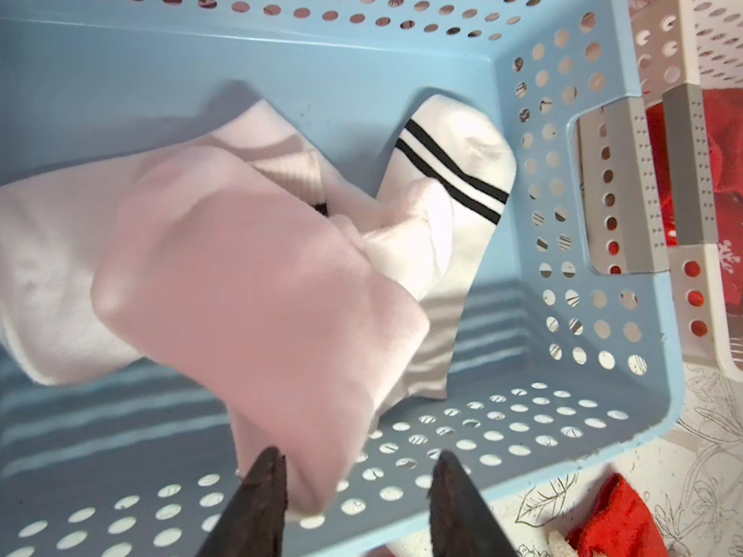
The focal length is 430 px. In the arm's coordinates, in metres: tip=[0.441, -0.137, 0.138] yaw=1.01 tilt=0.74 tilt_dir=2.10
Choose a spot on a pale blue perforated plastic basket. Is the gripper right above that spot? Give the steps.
Pale blue perforated plastic basket: at (181, 55)
Where the gripper would land: (343, 458)
Offset right in the image: about -0.045 m
Offset up in the image: about 0.149 m
Image right, in the arm's axes = (cos(yaw), sin(yaw)) = (cos(1.01), sin(1.01)) = (0.532, 0.847)
Image up, in the arm's axes = (-sin(yaw), cos(yaw)) = (-0.847, 0.532)
Move = offset right * image right + offset up * image up = -0.045 * (0.532, 0.847) + 0.149 * (-0.847, 0.532) = (-0.150, 0.041) m
Target = tip + move = (0.441, -0.137) + (-0.150, 0.041) = (0.291, -0.096) m
Length of the move = sqrt((-0.150)^2 + 0.041^2) = 0.156 m
Lined up (within 0.02 m)? 0.156 >= 0.02, so no
